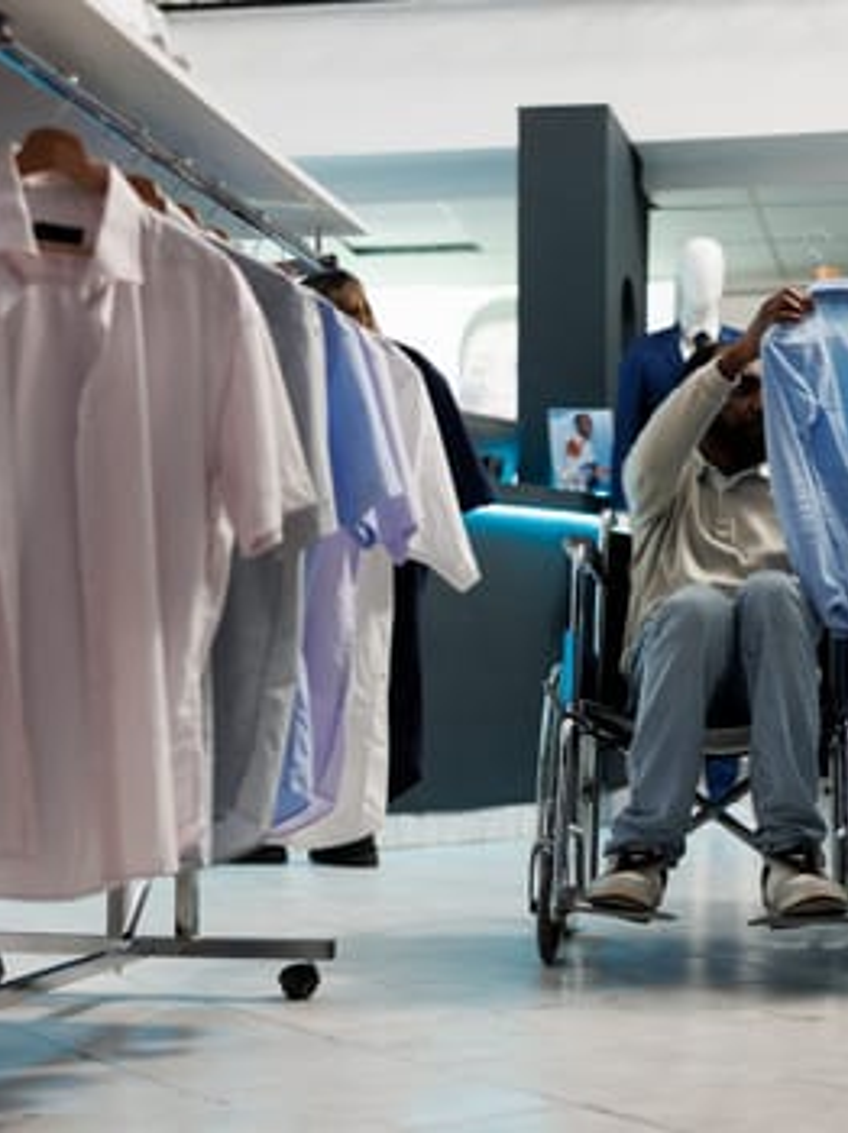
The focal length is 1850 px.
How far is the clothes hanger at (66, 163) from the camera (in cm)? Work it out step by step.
Edges: (15, 151), (107, 171)
Physical size ≈ 10.1 cm
Size in pixels = sqrt((107 - 15)^2 + (171 - 151)^2) = 94 px
Depth = focal length * physical size / size in pixels = 1850 * 10.1 / 94 = 198.8 cm
